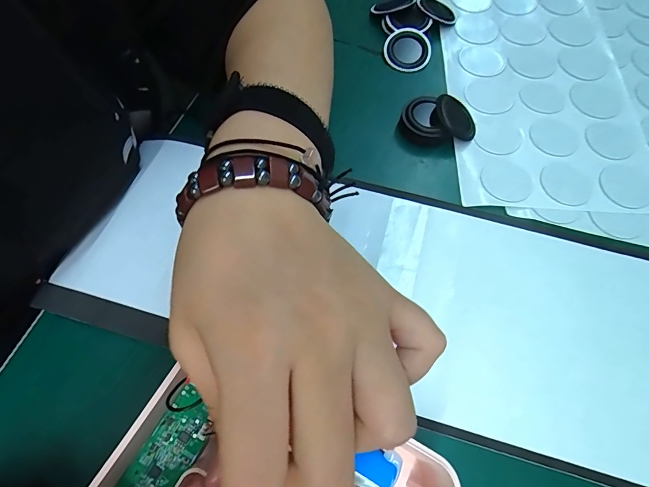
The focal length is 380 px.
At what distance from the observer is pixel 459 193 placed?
25.4cm

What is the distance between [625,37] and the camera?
317 mm

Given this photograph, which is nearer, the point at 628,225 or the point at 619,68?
the point at 628,225

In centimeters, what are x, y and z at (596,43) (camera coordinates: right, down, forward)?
(22.4, -16.4, 31.2)

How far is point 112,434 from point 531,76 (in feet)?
1.254

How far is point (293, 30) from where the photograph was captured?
0.238m

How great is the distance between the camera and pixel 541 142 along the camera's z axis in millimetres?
269

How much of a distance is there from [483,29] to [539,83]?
0.229ft

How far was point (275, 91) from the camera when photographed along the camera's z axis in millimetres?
179

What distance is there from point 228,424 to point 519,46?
34.9cm

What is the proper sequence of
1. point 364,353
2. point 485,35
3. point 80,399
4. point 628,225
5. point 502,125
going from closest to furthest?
point 364,353
point 80,399
point 628,225
point 502,125
point 485,35

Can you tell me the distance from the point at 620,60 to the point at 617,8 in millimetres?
59

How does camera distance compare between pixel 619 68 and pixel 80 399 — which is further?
pixel 619 68

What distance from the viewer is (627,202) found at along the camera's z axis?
9.91 inches

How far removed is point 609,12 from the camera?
0.324 meters

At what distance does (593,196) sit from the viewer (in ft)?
0.832

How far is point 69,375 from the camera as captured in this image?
0.220 metres

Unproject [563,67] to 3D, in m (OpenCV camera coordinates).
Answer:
(0.191, -0.141, 0.304)

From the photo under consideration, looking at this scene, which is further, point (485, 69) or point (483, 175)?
point (485, 69)

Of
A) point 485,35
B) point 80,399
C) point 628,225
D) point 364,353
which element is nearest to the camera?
point 364,353

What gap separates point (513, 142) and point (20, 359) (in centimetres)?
34.2

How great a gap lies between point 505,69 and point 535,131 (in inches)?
2.47

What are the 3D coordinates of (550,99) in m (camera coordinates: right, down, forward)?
(0.173, -0.110, 0.289)
